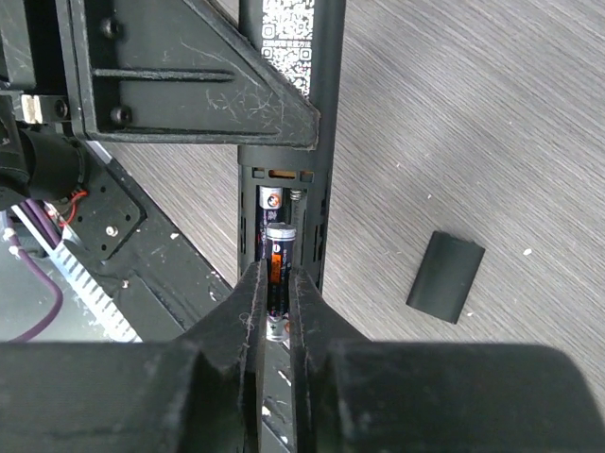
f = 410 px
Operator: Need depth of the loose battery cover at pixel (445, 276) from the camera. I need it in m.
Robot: about 0.309 meters
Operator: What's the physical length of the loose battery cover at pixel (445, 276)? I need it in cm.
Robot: about 6.2 centimeters
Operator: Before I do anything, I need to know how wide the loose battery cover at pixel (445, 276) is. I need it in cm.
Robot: about 3.9 centimeters
